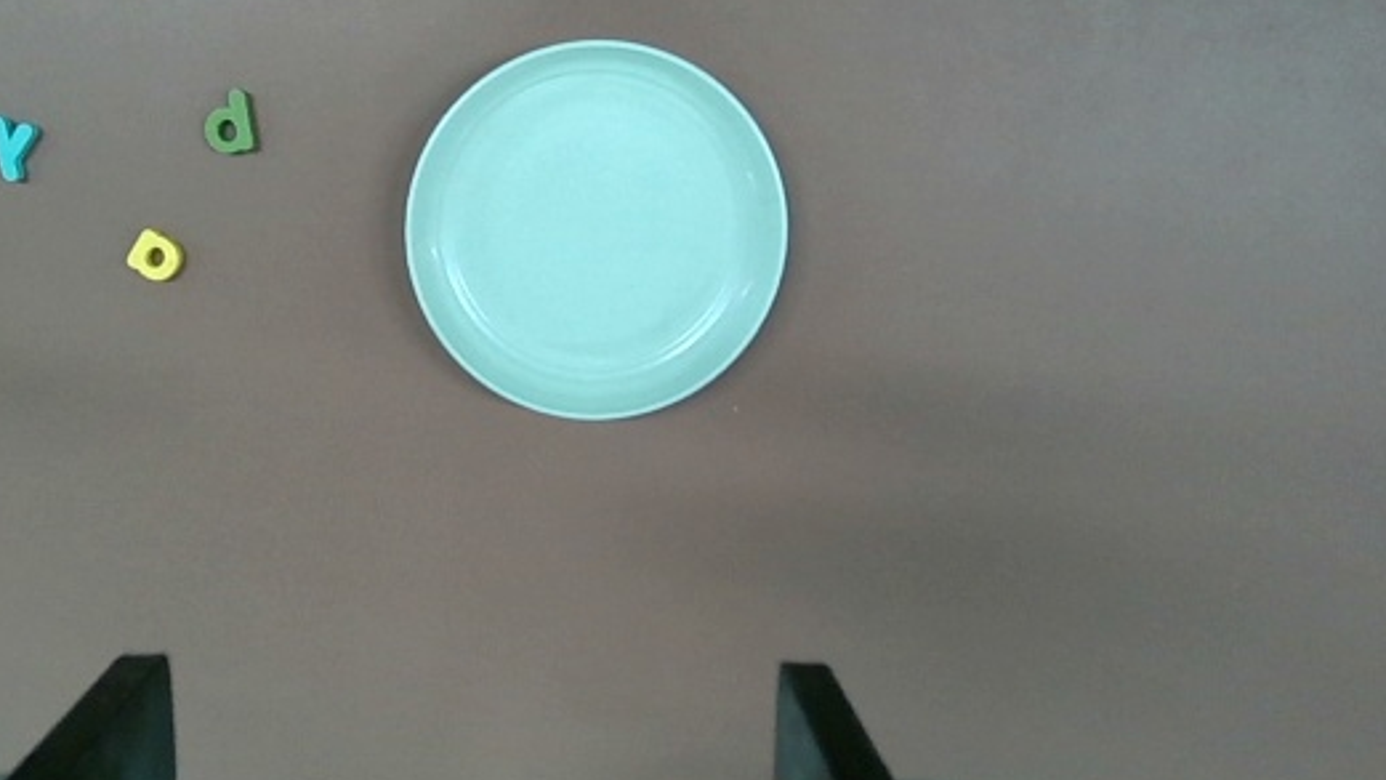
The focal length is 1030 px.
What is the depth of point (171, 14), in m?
0.541
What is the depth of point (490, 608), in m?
0.609
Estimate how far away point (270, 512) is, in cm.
59.9
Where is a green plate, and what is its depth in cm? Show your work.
Pixel: (594, 227)
Endpoints: (405, 230), (788, 230)
Size in the image = 788 - 405 = 383 px
Actual size ≈ 20.0 cm
Depth = focal length * actual size / size in the image = 1030 * 20.0 / 383 = 53.8 cm
